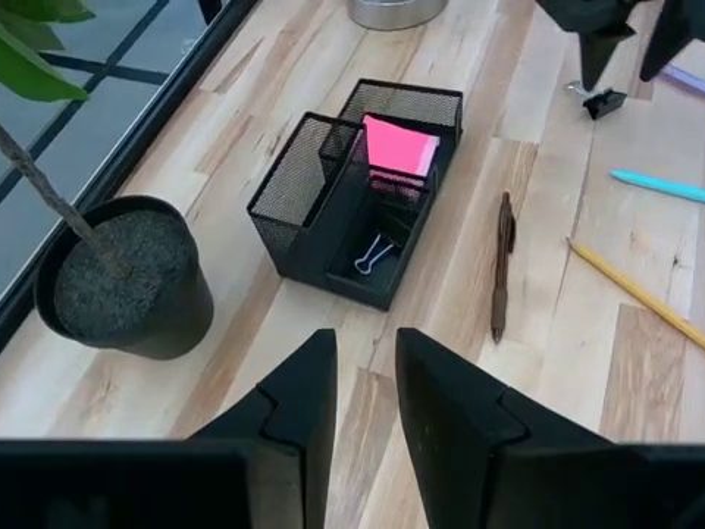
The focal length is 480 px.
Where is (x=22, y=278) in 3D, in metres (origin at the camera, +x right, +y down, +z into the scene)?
(-0.315, 0.013, 0.434)

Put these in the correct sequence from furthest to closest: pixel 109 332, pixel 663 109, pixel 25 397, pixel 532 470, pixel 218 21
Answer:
pixel 218 21, pixel 663 109, pixel 25 397, pixel 109 332, pixel 532 470

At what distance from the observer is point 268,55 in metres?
0.59

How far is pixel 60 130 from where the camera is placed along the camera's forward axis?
6.229 feet

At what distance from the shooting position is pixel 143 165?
0.52 metres

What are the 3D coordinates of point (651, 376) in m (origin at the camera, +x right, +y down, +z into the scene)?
(0.211, 0.080, 0.345)

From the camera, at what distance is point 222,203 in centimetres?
47.5

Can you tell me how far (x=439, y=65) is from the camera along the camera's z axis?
0.54 meters

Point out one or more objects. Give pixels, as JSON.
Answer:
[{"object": "black mesh organizer", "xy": [337, 191]}]

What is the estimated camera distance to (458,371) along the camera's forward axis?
8.2cm

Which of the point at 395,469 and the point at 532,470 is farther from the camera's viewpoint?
the point at 395,469

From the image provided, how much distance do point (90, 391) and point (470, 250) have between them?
34.6 cm

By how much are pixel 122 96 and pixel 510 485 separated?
227.6cm

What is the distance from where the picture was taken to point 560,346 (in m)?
0.36

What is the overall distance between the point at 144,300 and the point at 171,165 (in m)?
0.23

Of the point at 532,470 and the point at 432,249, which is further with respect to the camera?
the point at 432,249

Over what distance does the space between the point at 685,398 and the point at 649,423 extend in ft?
0.10

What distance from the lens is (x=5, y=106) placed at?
6.669 feet
